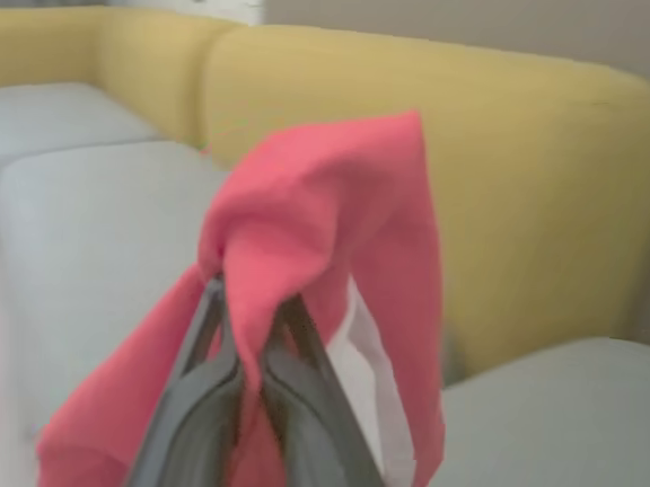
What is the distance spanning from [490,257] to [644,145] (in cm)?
25.5

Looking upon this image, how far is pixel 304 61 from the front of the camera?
1.19m

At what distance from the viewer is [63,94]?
2.20 m

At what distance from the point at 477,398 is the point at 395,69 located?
593 millimetres

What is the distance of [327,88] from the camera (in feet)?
3.63

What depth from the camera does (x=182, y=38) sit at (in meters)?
1.68

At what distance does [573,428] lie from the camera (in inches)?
22.98

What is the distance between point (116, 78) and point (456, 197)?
6.338 ft

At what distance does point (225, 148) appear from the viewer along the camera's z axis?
1.52 meters

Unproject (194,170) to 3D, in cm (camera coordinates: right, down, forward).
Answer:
(-31.7, -17.8, 131.5)

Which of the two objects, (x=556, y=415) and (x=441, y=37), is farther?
(x=441, y=37)

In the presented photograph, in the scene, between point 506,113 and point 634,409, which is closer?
point 634,409

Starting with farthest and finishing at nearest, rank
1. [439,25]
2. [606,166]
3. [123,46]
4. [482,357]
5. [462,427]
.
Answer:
[123,46], [439,25], [482,357], [606,166], [462,427]

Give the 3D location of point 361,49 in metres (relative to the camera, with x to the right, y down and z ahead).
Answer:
(0.070, -0.380, 1.093)

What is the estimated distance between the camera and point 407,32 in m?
1.31

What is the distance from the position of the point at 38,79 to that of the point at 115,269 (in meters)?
2.07

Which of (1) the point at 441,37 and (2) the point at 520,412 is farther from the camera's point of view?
(1) the point at 441,37

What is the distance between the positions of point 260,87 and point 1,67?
1732 millimetres

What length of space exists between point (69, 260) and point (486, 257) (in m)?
0.66

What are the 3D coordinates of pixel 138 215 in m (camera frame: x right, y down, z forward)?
(-0.360, -0.054, 1.032)

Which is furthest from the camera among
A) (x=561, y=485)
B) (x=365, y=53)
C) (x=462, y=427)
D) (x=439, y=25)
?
(x=439, y=25)

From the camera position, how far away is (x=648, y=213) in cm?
89.1

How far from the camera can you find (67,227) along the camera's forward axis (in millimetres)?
977
